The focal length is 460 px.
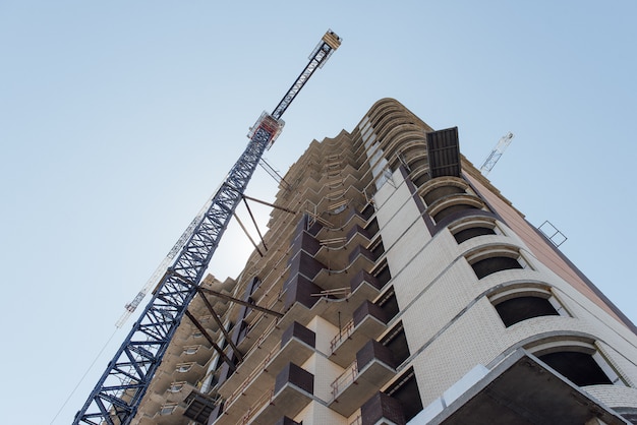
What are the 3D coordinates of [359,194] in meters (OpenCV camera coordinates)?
(3.62, -1.56, 40.78)

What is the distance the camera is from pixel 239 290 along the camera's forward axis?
46.2 m

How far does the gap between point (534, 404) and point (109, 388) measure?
2374cm

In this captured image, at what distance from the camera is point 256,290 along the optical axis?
3809cm

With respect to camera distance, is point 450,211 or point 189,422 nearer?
point 450,211

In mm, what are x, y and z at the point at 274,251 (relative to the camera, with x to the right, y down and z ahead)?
(-4138, 3662, 43438)

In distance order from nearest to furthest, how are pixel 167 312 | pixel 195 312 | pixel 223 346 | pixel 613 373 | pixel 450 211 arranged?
pixel 613 373 → pixel 450 211 → pixel 167 312 → pixel 223 346 → pixel 195 312

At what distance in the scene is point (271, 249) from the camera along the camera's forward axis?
43.8m

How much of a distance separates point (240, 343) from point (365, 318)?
12478 millimetres

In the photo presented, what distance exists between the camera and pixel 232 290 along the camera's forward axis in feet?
183

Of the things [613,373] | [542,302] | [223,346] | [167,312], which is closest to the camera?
[613,373]

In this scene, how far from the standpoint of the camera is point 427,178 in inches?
1283

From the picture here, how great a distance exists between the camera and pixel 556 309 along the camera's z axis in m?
17.8

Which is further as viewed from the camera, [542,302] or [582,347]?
[542,302]

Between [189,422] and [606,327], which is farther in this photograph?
[189,422]

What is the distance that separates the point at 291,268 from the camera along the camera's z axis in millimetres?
31984

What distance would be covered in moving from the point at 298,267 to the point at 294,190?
89.1 feet

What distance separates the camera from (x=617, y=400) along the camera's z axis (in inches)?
501

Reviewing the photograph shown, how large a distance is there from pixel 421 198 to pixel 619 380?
16860 mm

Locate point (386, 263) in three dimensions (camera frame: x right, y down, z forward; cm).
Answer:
(404, 307, 2775)

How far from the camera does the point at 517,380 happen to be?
374 inches

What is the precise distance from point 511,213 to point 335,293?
59.2ft

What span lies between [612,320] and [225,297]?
2302cm
